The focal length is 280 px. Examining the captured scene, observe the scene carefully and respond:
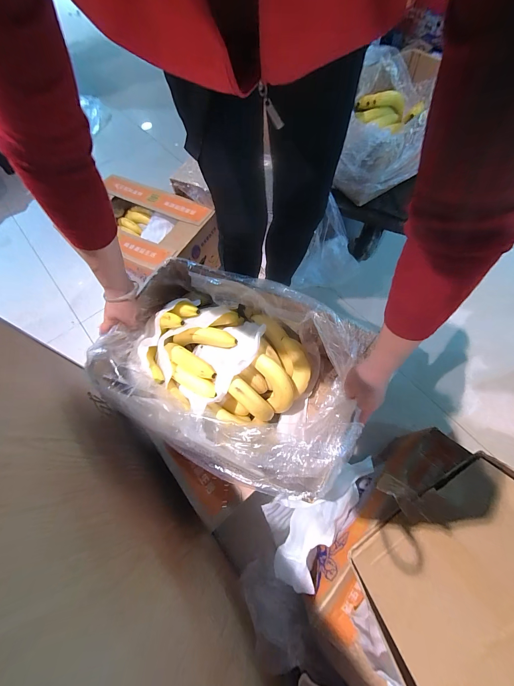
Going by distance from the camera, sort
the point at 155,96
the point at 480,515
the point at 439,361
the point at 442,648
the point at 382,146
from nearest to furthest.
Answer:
1. the point at 442,648
2. the point at 480,515
3. the point at 382,146
4. the point at 439,361
5. the point at 155,96

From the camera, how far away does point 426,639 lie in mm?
368

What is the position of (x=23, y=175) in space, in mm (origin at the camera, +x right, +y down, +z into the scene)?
(-264, -191, 310)

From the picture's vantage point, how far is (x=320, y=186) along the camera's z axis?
0.554 m

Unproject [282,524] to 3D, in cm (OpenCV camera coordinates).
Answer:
(6.0, 41.8, 64.4)

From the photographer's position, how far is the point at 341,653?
502 millimetres

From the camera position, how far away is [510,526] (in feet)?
1.323

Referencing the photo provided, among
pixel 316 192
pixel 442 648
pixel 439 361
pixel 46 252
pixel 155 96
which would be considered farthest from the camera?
pixel 155 96

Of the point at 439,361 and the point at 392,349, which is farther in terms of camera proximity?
the point at 439,361

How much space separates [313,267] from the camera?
1.114 m

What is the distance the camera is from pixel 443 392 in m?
0.898

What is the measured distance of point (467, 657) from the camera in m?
0.336

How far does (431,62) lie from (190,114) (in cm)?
93.9

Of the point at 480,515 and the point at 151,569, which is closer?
the point at 151,569

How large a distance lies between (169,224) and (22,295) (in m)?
0.698

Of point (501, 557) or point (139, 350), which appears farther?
point (139, 350)

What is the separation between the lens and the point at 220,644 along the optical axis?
41.4 cm

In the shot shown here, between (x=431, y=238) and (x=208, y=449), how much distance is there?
402 mm

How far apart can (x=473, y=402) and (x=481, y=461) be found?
1.700 ft

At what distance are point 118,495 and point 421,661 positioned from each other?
467mm

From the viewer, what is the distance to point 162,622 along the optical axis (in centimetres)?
35.0

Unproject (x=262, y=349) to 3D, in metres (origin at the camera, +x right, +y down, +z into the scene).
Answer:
(0.011, 0.011, 0.553)

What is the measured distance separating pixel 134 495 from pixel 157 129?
71.43 inches
